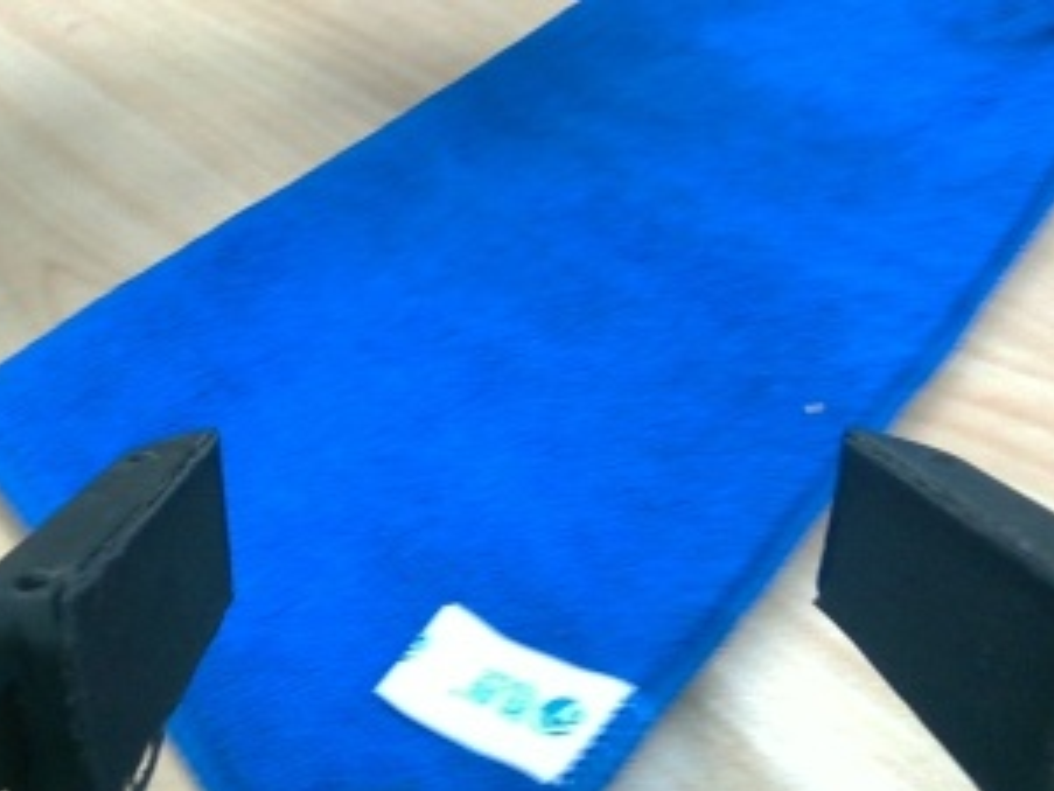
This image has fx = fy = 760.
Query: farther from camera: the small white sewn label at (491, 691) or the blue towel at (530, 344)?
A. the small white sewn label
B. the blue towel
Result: B.
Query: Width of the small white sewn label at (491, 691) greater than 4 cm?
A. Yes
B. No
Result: B.
